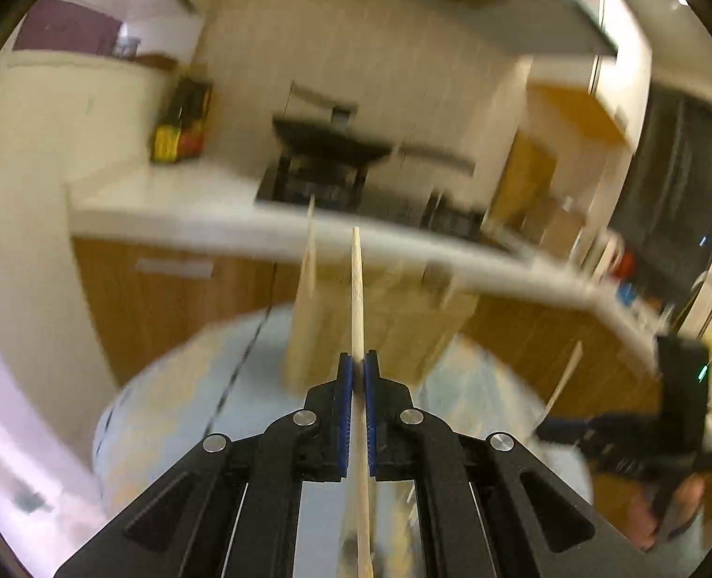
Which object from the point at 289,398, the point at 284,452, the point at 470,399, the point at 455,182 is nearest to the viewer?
the point at 284,452

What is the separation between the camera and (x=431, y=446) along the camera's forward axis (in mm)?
64

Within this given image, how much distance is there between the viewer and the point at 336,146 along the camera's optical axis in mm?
555

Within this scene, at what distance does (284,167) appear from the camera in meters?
0.668

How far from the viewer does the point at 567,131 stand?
100.7 centimetres

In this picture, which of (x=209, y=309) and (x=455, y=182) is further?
(x=455, y=182)

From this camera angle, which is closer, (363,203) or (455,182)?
(363,203)

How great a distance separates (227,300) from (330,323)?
0.963 ft

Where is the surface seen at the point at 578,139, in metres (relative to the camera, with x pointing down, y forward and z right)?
(-0.803, 1.038, 1.183)

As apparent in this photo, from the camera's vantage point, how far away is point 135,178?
45.1 centimetres

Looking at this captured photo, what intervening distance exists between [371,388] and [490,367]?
0.439 metres

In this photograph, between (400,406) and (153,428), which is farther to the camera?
(153,428)

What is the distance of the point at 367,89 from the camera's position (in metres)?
0.810

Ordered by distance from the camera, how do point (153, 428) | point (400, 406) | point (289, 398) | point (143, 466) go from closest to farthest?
point (400, 406) → point (143, 466) → point (153, 428) → point (289, 398)

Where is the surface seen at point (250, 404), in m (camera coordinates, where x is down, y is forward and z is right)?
(0.123, 0.278, -0.113)

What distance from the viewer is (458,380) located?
404mm

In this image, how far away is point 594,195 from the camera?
1.031 meters

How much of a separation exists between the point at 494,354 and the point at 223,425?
30.15 inches

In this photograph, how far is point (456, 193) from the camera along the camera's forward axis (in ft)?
3.609

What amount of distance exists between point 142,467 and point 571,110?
1.703 meters

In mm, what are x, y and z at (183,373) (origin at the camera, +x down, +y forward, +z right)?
(95, 275, -196)

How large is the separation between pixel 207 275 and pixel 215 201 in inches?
5.09

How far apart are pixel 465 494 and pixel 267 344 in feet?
1.123
